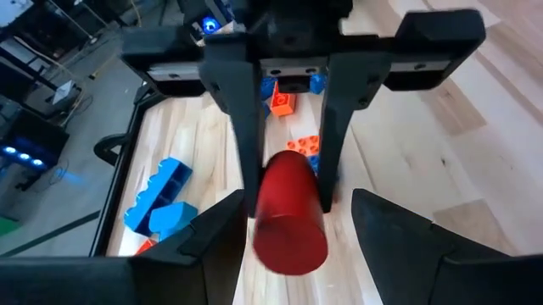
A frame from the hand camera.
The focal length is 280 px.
<question>is the surface at [489, 81] more distant from the lens than the surface at [517, 243]
1. Yes 2. No</question>
<answer>1</answer>
<question>Distance of the surface at [104, 97] from the lens?
1. 152.3 centimetres 2. 224.0 centimetres 3. 329.4 centimetres 4. 484.3 centimetres</question>
<answer>3</answer>
<question>The surface at [104, 97] is how far from the surface at [489, 81]?
1. 564.3 centimetres 2. 381.0 centimetres 3. 1238.1 centimetres 4. 835.9 centimetres</question>
<answer>2</answer>
<question>The surface at [502, 216] — depth?
1. 24.2 centimetres 2. 7.6 centimetres 3. 16.4 centimetres 4. 11.2 centimetres</question>
<answer>1</answer>
<question>How far does the surface at [101, 63] lie from the point of view of this shot?
1. 388.8 centimetres 2. 627.8 centimetres</question>
<answer>1</answer>
<question>Please report the distance between the lens and the surface at [101, 107].
1. 317.6 centimetres 2. 154.0 centimetres</question>
<answer>1</answer>
<question>How far into the scene is the surface at [377, 19], counting from the camera?
1. 22.2 centimetres 2. 46.2 centimetres 3. 95.9 centimetres</question>
<answer>2</answer>
